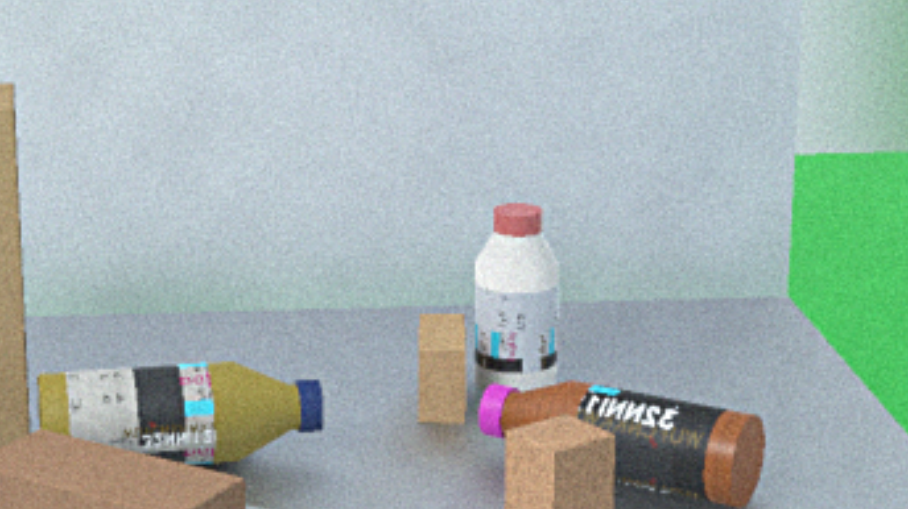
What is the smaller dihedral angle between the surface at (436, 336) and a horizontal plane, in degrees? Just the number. 1
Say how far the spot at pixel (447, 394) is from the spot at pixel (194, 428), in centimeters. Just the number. 16.8
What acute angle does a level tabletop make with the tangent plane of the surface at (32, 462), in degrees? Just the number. 0
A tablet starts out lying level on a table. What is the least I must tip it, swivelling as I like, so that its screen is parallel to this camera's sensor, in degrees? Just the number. 73
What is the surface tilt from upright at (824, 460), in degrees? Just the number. 90
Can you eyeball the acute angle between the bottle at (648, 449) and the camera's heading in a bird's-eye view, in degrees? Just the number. 62
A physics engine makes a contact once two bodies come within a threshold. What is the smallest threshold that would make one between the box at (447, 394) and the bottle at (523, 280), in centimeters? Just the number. 0.7
